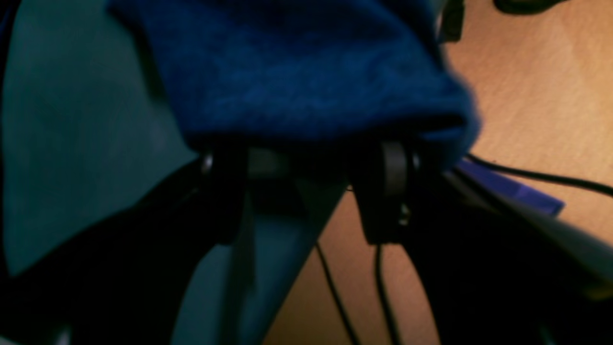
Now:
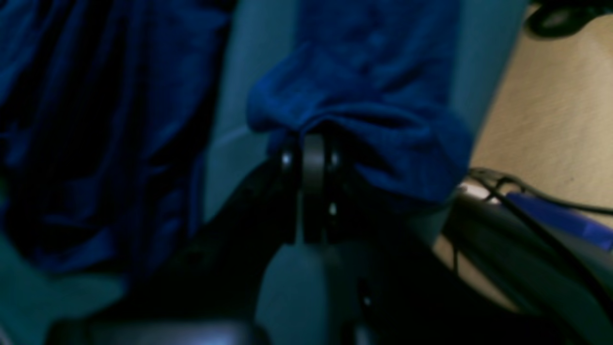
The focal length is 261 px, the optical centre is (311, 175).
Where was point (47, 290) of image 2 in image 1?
out of view
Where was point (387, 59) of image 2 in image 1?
out of view
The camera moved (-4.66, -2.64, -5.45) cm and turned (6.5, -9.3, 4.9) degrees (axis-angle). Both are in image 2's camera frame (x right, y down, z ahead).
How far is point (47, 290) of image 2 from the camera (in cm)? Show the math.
Match in image 1: out of view, so can't triangulate
Depth ~ 22.9 cm
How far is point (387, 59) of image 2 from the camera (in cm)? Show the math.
Match in image 1: out of view, so can't triangulate
Depth ~ 14.3 cm
